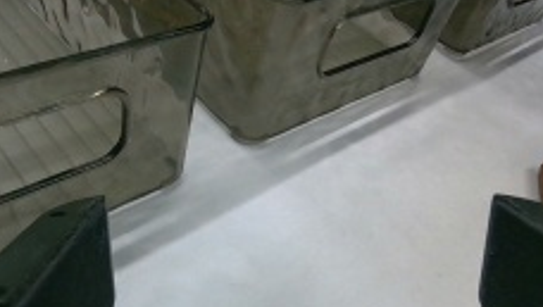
Operator: Estimate depth: pixel (132,165). Use a full sentence.
Robot: From the look of it, pixel (132,165) is 19.1 centimeters from the camera.
Operator: Estimate depth: pixel (308,110). Use a full sentence.
Robot: From the look of it, pixel (308,110) is 26.2 centimeters from the camera.
Operator: Estimate depth: pixel (275,124). Use a full sentence.
Robot: From the look of it, pixel (275,124) is 24.7 centimeters from the camera.
